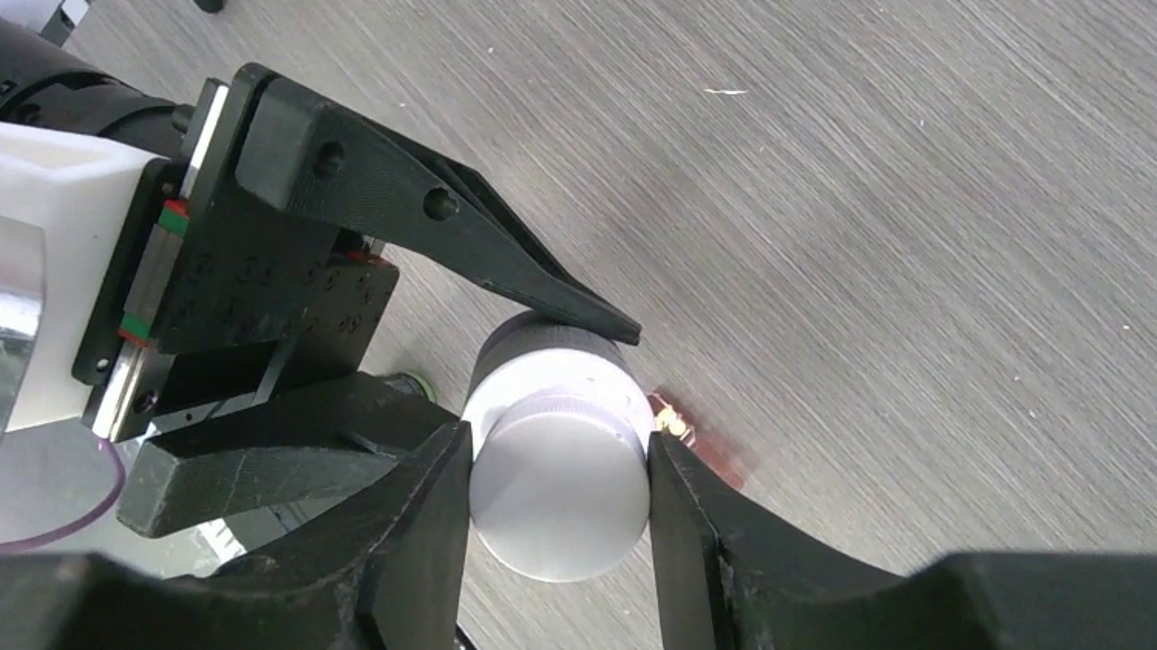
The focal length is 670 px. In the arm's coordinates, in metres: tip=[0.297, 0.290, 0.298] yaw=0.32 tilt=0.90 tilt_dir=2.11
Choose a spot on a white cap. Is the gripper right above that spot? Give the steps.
White cap: at (559, 476)
Spot straight below the gripper: (686, 388)
Gap right in the picture: about 0.003 m
Gap up in the picture: about -0.005 m
Picture right, in the arm's axes = (cos(yaw), sin(yaw)) = (cos(0.32), sin(0.32)) = (0.949, 0.315)
Picture up, in the arm's axes = (-sin(yaw), cos(yaw)) = (-0.315, 0.949)
Move = gap right * picture right + gap up * picture up = 0.003 * (0.949, 0.315) + (-0.005) * (-0.315, 0.949) = (0.004, -0.004) m
Target = tip + move = (0.297, 0.290) + (0.004, -0.004) = (0.301, 0.286) m
Length of the move = sqrt(0.004^2 + (-0.004)^2) = 0.006 m
Lined up (within 0.02 m)? 0.006 < 0.02, so yes
